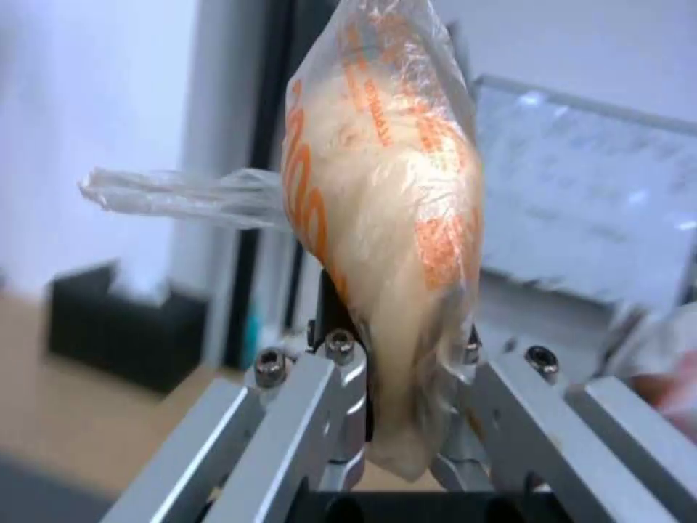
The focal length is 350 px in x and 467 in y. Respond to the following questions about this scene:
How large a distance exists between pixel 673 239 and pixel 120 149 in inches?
125.32

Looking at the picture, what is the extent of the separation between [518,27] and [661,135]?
1078mm

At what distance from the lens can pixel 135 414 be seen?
468 mm

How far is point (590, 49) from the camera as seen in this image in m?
2.377

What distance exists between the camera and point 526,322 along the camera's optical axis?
2.676 meters

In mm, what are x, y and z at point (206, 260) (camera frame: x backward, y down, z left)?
(-750, -9, 313)

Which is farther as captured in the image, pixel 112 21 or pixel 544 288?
pixel 544 288

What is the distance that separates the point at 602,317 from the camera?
2604 mm

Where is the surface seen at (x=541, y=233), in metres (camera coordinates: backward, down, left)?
(-2.500, -0.173, -1.325)

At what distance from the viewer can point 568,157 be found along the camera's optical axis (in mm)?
2417

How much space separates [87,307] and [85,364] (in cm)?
6.6

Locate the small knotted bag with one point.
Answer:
(385, 219)

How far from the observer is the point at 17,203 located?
2.086ft

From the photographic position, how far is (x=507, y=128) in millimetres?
2444

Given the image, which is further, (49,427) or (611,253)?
(611,253)

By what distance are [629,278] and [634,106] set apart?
88.8 cm

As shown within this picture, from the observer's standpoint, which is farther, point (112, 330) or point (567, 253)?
point (567, 253)

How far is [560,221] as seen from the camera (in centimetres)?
247.8
